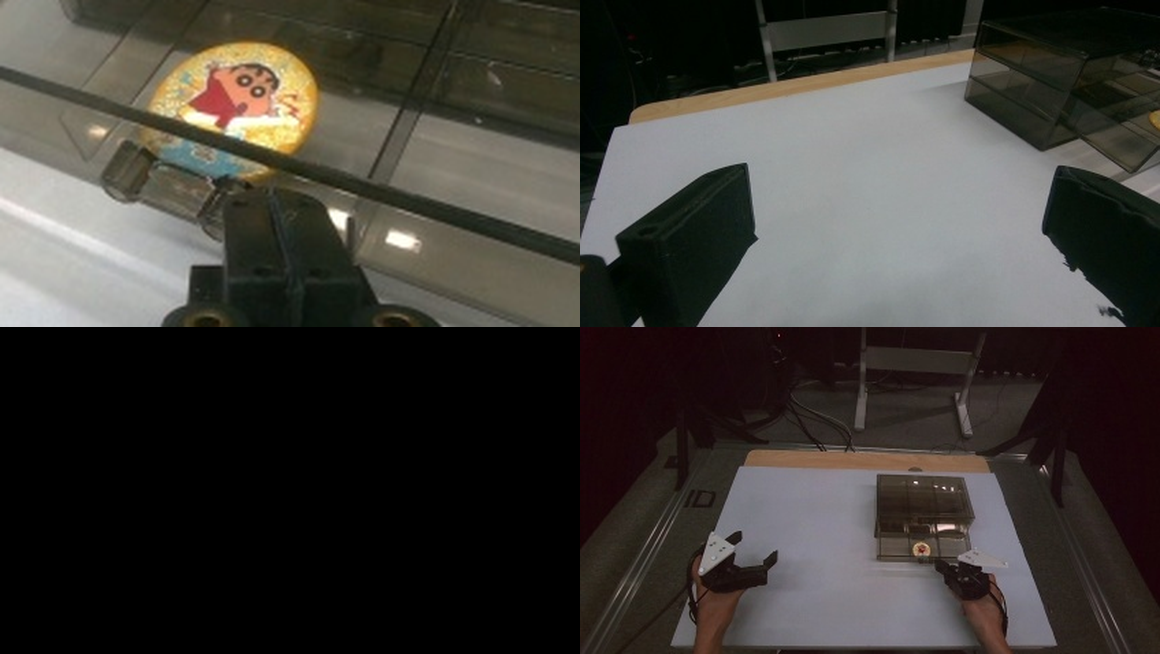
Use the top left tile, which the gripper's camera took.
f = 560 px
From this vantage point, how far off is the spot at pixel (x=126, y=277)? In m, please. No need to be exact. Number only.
0.15

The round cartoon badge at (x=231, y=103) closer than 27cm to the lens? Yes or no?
yes

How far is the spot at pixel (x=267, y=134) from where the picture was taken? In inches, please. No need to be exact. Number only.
5

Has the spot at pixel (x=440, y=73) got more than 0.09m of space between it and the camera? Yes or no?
yes

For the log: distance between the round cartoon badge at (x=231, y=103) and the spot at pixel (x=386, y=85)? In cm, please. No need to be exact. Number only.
7

